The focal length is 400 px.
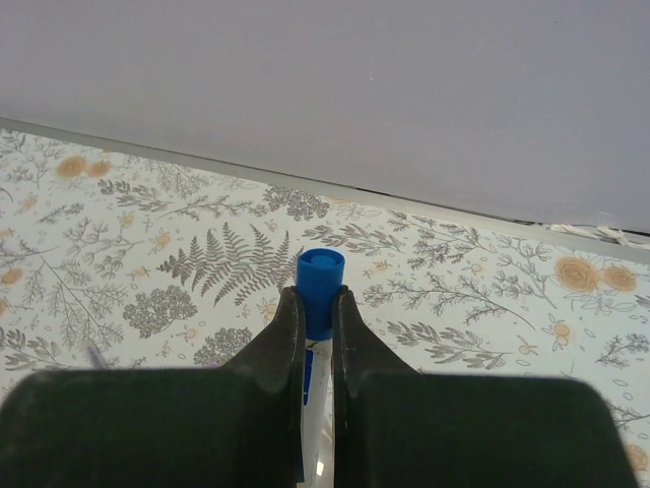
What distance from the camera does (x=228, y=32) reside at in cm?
37.2

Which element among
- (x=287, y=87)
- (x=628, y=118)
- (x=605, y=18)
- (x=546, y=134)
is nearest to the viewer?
(x=605, y=18)

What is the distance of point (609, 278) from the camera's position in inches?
15.32

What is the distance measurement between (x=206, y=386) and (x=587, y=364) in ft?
1.33

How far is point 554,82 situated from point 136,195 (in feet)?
1.49

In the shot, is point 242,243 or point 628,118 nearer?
point 628,118

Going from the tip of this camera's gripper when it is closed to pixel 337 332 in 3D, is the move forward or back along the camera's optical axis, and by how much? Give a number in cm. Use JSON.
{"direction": "back", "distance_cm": 4.8}

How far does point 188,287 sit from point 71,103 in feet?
1.09

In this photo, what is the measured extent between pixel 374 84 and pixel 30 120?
529 millimetres

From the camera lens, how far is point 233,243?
1.438 feet

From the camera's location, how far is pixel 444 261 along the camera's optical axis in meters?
0.41

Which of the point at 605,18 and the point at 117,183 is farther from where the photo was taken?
the point at 117,183

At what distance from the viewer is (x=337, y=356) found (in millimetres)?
88

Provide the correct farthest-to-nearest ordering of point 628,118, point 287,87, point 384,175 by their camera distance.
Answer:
point 384,175
point 287,87
point 628,118

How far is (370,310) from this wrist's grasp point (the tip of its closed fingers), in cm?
24.5

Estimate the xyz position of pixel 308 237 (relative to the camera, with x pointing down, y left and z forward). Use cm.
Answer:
(-1.2, 1.9, 43.6)

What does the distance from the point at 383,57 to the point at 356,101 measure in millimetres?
55

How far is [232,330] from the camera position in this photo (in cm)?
38.3

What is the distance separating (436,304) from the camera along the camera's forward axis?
386 mm

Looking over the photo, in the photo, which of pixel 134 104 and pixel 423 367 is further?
pixel 134 104

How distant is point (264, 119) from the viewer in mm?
450

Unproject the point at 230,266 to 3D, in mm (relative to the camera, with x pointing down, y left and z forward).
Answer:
(19, 101, 422)

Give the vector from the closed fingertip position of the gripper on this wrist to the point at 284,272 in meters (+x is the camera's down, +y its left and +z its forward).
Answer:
(0.006, 0.041, 0.265)

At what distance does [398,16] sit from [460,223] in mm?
217

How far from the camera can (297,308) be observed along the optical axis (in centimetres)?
12.1

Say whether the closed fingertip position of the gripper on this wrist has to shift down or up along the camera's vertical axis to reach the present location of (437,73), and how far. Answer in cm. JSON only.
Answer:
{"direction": "up", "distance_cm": 17.1}

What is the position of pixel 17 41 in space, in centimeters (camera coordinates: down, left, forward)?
(-24.5, 36.5, 46.9)
